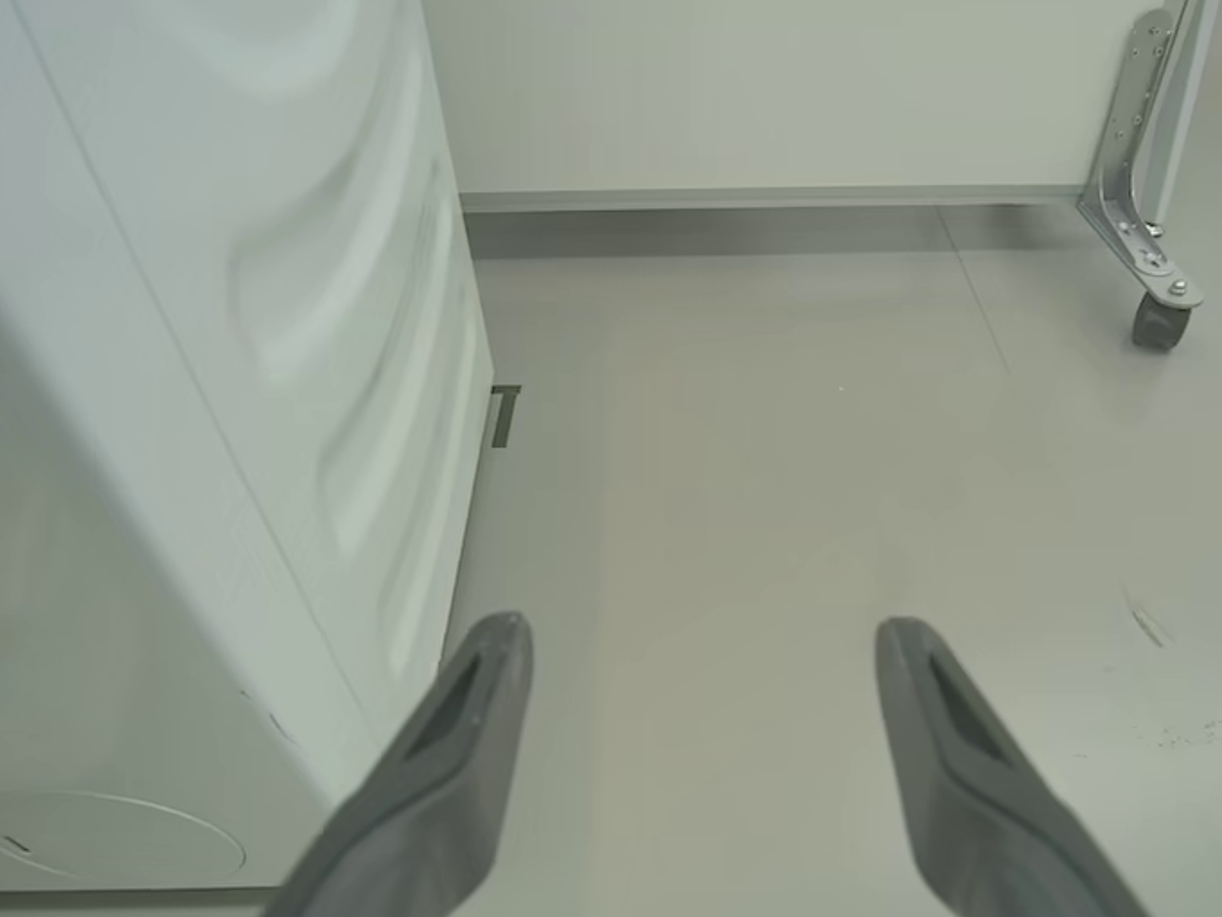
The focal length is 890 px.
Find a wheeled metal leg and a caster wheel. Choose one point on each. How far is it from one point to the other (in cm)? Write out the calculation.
Wheeled metal leg: at (1111, 189), depth ≈ 82.9 cm
Caster wheel: at (1160, 320), depth ≈ 75.1 cm
Difference across the image ≈ 14.6 cm
Depth difference = 82.9 - 75.1 = 7.8 cm
Distance = √(difference across the image² + depth difference²) = √(14.6² + 7.8²) = 16.6 cm
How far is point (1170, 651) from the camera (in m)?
0.553
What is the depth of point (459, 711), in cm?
8.8
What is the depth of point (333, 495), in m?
0.366
